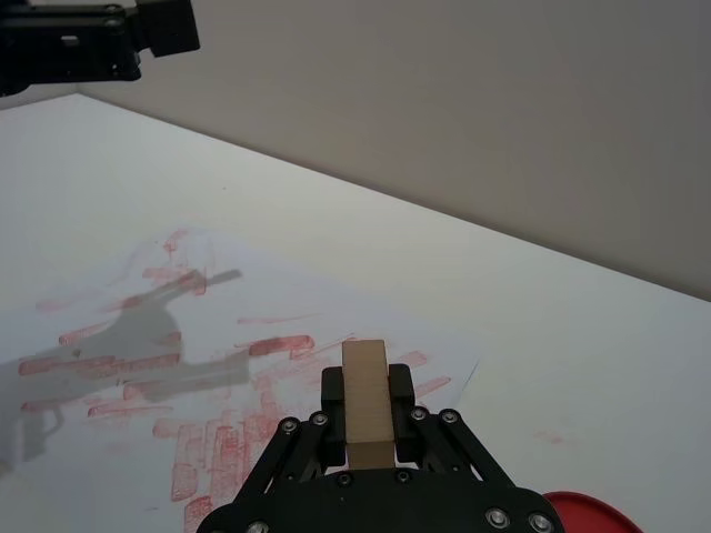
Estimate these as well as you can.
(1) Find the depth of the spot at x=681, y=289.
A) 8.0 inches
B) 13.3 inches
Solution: B
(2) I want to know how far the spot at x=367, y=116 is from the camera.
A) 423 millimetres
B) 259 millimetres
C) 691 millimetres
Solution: A
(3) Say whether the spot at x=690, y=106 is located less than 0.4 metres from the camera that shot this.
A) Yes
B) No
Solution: A
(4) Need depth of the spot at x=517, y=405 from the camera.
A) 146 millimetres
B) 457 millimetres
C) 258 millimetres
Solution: C
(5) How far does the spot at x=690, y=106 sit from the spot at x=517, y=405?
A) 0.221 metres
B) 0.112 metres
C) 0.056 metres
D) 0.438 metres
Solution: A
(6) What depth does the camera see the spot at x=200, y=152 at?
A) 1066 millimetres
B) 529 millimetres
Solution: B
